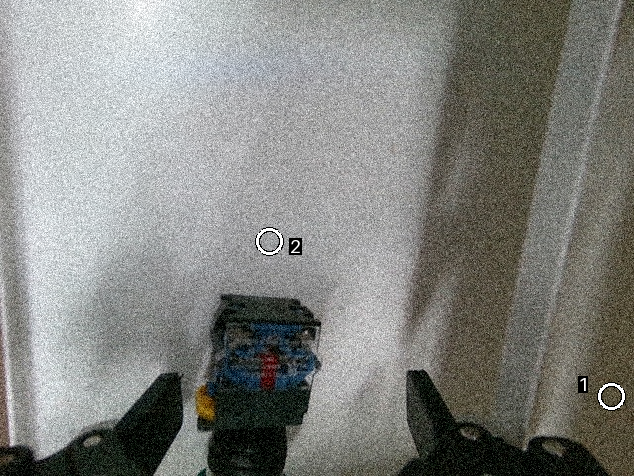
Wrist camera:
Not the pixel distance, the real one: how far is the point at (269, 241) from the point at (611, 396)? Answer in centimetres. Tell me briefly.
Best guess: 15.6 centimeters.

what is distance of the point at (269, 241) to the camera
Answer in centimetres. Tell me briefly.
Approximately 15.1 centimeters.

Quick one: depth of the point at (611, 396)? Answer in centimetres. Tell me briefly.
Estimated at 15.9 centimeters.

